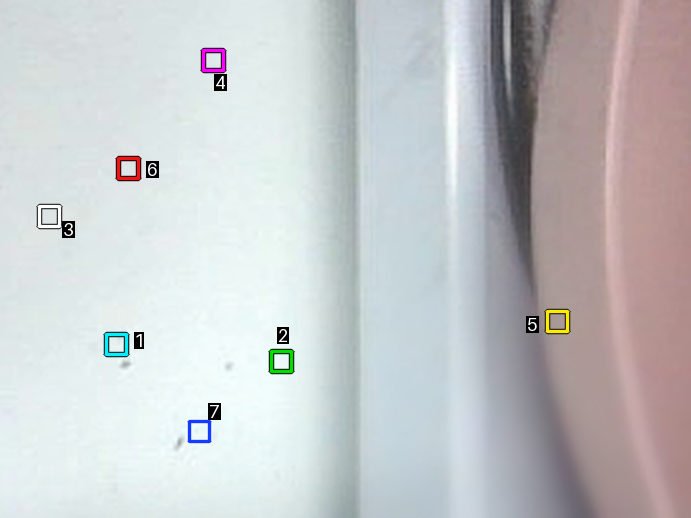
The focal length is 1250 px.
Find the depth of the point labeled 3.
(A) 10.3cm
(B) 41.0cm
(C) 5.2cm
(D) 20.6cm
D

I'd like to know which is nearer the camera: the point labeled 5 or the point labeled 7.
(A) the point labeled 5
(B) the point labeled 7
A

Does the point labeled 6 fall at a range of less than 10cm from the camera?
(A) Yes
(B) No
B

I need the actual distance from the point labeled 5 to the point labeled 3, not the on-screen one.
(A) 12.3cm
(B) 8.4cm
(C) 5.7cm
B

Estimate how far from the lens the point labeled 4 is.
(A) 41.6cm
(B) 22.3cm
B

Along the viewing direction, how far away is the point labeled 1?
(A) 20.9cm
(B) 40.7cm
A

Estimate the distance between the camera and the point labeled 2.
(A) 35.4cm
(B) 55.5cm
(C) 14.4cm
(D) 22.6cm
D

